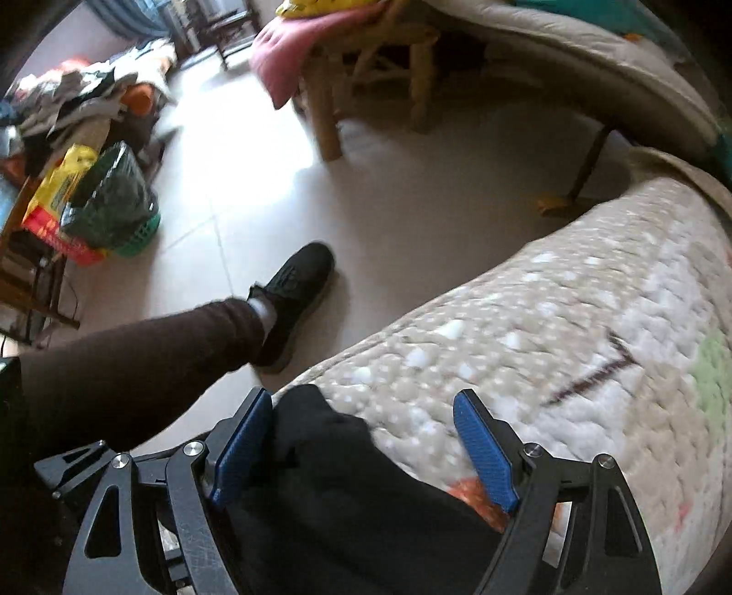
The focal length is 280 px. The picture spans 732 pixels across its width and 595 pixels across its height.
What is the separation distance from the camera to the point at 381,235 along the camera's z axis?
0.519 metres

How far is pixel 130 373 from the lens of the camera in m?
0.195

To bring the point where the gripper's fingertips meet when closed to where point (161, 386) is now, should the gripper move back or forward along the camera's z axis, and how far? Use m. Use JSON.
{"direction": "forward", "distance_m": 0.094}

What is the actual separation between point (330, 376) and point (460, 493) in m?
0.091

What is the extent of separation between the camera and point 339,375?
0.150 meters

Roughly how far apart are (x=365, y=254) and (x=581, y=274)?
1.340 ft

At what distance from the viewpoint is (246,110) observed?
75.2 centimetres

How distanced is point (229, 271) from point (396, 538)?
0.570 meters

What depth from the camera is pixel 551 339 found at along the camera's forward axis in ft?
0.389

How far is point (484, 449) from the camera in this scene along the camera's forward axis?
8.0 centimetres

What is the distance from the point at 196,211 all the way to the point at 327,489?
748 mm

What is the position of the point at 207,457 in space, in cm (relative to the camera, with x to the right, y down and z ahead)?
(-4.7, 4.3, 6.8)

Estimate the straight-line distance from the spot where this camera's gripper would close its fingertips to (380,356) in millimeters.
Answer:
27

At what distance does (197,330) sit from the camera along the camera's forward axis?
281 mm

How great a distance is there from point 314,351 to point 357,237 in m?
0.229

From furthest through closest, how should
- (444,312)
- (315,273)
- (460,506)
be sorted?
(315,273)
(444,312)
(460,506)

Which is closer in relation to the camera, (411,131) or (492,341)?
(492,341)

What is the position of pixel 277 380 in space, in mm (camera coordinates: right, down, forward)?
(-145, 110, 459)

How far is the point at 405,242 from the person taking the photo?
0.509m

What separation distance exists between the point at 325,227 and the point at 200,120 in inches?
34.53

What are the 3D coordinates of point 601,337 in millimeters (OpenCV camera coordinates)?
(124, 11, 106)

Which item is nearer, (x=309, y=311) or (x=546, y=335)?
(x=546, y=335)

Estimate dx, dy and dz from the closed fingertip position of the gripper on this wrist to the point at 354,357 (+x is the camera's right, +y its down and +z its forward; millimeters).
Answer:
(-5, -13, 26)

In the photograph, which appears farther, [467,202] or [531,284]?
[467,202]

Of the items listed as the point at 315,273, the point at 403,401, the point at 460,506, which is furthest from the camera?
the point at 315,273

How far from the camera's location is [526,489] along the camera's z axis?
0.178ft

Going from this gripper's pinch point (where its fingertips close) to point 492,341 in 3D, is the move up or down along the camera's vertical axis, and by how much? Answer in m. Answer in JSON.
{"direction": "up", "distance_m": 0.024}
